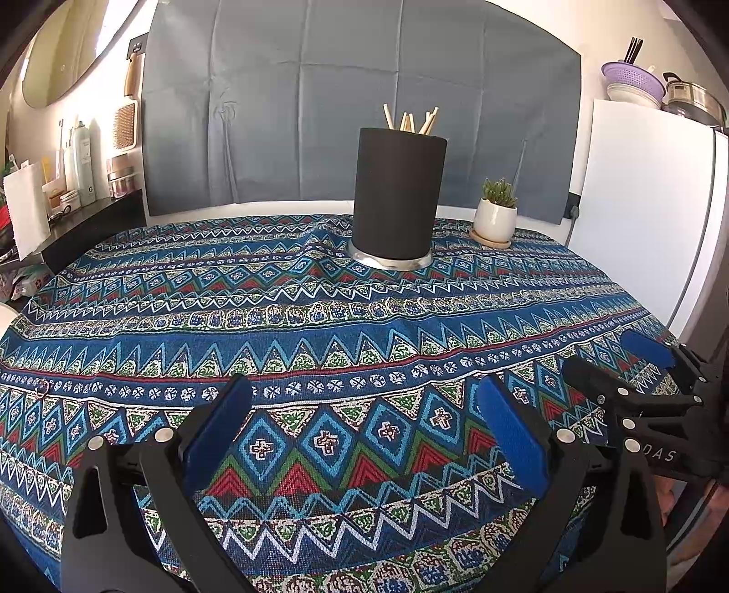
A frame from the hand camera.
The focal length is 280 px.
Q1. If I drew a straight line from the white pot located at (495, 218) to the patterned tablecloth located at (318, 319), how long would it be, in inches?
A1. ~14.3 inches

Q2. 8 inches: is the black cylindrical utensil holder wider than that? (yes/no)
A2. no

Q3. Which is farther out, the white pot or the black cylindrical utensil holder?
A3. the white pot

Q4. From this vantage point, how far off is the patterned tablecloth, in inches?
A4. ~9.4 inches

